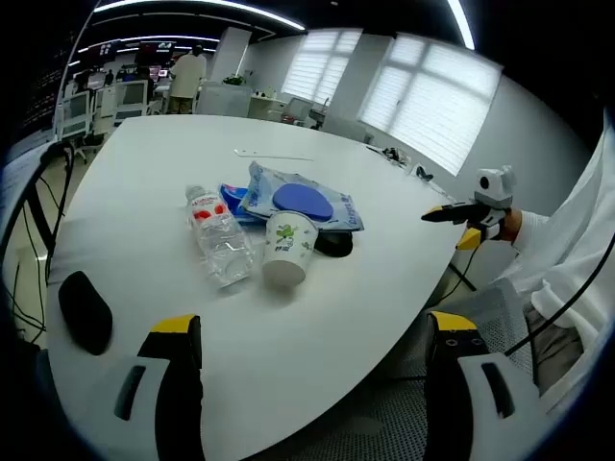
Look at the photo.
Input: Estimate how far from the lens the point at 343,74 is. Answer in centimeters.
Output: 272.3
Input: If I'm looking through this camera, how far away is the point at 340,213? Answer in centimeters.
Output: 37.5
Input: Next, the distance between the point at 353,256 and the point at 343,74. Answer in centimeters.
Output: 362.6
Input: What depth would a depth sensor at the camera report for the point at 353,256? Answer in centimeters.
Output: 35.3
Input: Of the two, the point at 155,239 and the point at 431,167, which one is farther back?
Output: point at 431,167
